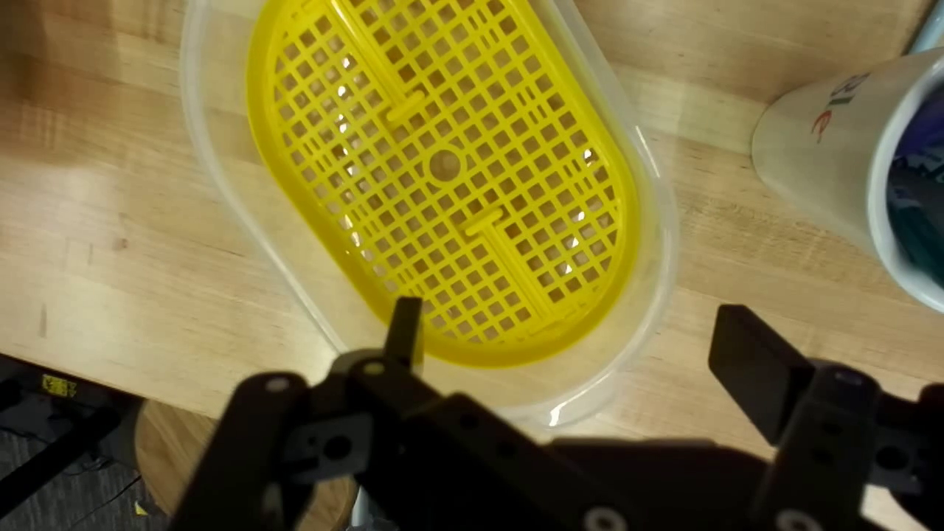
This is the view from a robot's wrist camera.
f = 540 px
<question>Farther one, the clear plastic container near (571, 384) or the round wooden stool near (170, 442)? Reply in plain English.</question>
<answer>The round wooden stool is the more distant one.</answer>
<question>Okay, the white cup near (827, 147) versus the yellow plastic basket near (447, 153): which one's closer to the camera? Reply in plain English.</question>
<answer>The white cup, I think.</answer>
